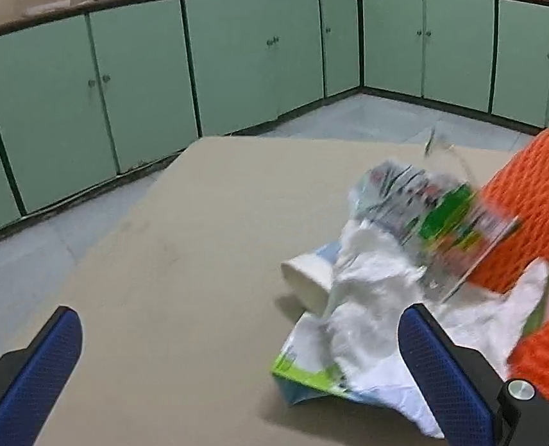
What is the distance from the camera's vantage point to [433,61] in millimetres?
2036

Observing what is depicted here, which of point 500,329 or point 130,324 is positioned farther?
point 130,324

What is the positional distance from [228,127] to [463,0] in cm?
147.8

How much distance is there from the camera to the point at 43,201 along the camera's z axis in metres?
1.301

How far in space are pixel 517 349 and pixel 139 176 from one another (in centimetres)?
158.4

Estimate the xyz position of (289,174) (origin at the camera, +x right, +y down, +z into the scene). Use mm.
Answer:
(18, -57, 458)

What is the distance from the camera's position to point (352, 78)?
2384 mm

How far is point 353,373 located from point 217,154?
387mm

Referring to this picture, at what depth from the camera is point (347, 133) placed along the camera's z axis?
1891 mm

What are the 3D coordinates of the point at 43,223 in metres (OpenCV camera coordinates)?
(-0.872, 0.015, 1.312)

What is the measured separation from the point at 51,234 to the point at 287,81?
4.519 ft

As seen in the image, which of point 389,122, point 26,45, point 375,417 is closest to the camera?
point 375,417

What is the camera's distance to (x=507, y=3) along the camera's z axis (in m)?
1.548

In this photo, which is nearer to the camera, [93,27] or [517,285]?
[517,285]

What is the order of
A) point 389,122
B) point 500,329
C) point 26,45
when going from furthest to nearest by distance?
point 389,122 → point 26,45 → point 500,329

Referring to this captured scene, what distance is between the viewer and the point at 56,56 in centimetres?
113.0

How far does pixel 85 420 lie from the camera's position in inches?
7.75

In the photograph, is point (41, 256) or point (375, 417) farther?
point (41, 256)

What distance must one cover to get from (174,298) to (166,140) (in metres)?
1.429

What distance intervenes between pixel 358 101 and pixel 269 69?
2.535ft

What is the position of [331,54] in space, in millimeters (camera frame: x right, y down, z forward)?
(347, -976, 2143)

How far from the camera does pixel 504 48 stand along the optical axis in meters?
1.688

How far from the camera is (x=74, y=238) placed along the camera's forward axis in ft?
4.031
